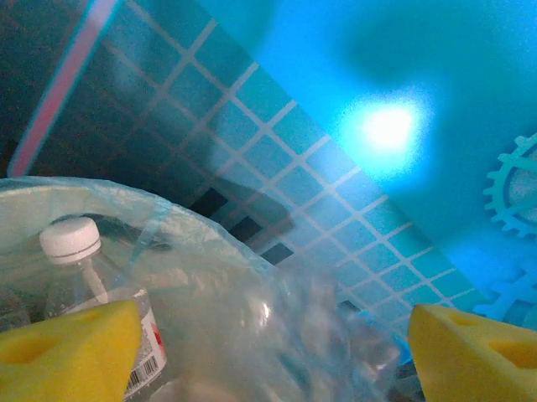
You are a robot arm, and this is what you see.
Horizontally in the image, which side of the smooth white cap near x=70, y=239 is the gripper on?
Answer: right
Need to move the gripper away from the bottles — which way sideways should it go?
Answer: right
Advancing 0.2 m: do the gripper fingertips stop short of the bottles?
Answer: nope
